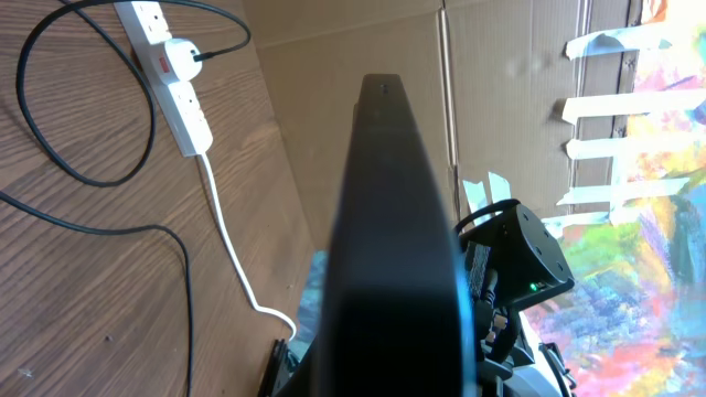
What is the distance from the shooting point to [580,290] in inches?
44.61

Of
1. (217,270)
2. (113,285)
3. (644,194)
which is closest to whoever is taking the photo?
(113,285)

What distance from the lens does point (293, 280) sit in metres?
0.883

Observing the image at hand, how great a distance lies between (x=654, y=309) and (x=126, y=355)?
1454mm

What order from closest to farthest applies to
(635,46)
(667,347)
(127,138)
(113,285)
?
(113,285)
(127,138)
(635,46)
(667,347)

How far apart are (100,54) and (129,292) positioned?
26.3 centimetres

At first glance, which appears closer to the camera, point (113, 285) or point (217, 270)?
point (113, 285)

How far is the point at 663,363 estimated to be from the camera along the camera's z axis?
1.254 meters

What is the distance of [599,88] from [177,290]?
3.225 ft

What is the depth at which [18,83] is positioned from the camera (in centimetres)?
28.2

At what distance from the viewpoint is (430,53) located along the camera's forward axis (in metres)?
0.842

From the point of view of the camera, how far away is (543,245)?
0.238 metres

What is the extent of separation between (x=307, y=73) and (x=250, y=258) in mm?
477

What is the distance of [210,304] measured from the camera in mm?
523

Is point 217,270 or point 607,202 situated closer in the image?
point 217,270

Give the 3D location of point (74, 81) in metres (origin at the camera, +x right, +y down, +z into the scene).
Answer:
(-0.278, -0.118, 0.353)

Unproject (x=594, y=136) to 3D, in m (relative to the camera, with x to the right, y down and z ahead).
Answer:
(0.610, -0.161, 0.903)

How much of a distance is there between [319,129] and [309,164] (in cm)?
10.5

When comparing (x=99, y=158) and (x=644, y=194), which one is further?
(x=644, y=194)

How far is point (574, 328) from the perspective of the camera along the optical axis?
3.967 feet

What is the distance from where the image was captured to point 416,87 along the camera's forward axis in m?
0.879

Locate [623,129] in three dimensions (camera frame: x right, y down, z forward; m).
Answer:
(0.678, -0.176, 0.891)

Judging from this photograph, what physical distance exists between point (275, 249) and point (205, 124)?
34.7 cm
